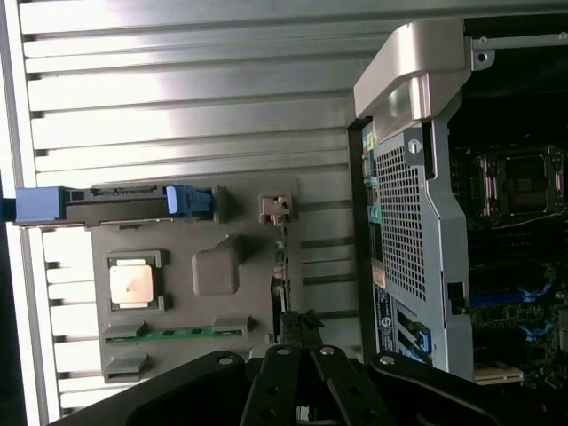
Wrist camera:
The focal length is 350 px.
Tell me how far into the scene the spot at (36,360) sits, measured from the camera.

About 14.7 in from the camera.

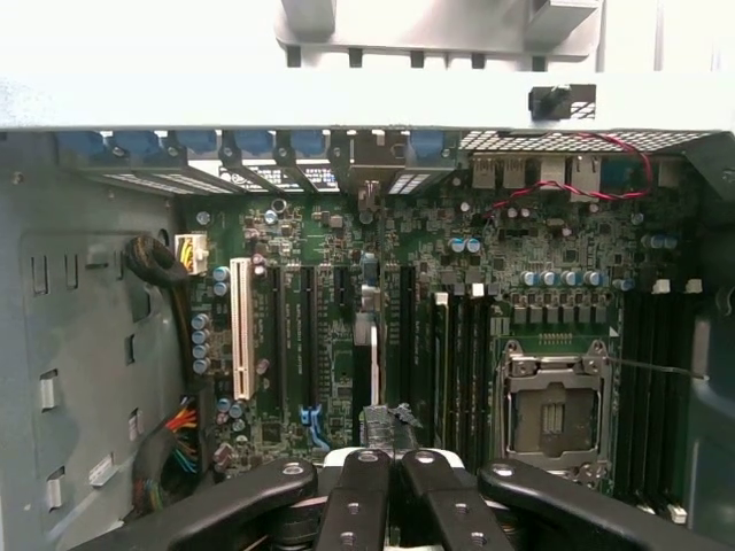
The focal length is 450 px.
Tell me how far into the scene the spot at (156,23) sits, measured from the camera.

About 11.0 in from the camera.

